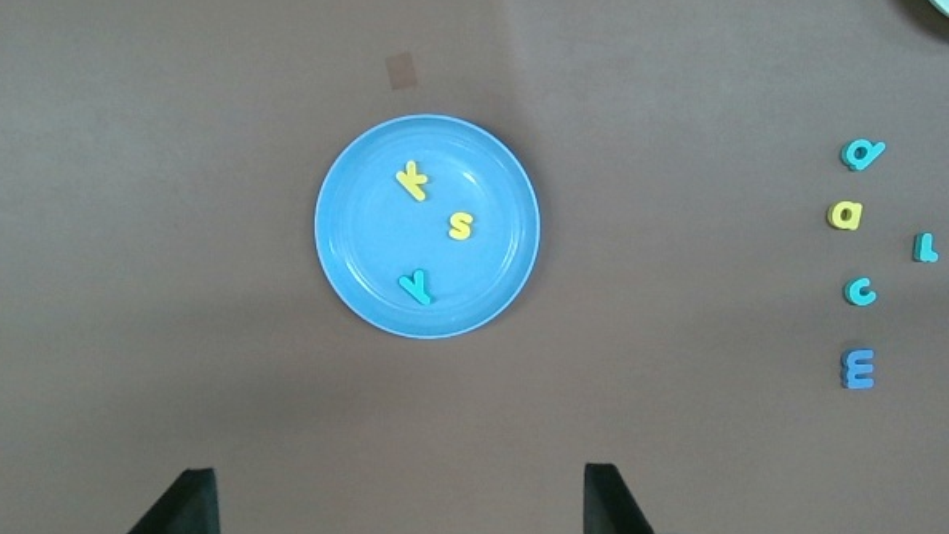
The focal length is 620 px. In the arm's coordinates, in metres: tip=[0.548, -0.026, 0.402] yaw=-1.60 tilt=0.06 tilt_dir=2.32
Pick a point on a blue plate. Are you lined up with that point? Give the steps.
Blue plate: pixel (428, 259)
Spot straight below the gripper: (449, 255)
Error right in the picture ≈ -0.019 m
Error up in the picture ≈ -0.004 m
Picture right, in the arm's axes = (cos(yaw), sin(yaw)) = (cos(-1.60), sin(-1.60)) = (-0.029, -1.000)
Picture up, in the arm's axes = (-sin(yaw), cos(yaw)) = (1.000, -0.029)
Move = error right · picture right + error up · picture up = -0.019 · (-0.029, -1.000) + (-0.004) · (1.000, -0.029) = (-0.003, 0.019) m
Goal = tip + move = (0.548, -0.026) + (-0.003, 0.019) = (0.545, -0.007) m
Length of the move = √((-0.003)² + 0.019²) = 0.019 m
Lined up (within 0.02 m)? 0.019 < 0.02, so yes
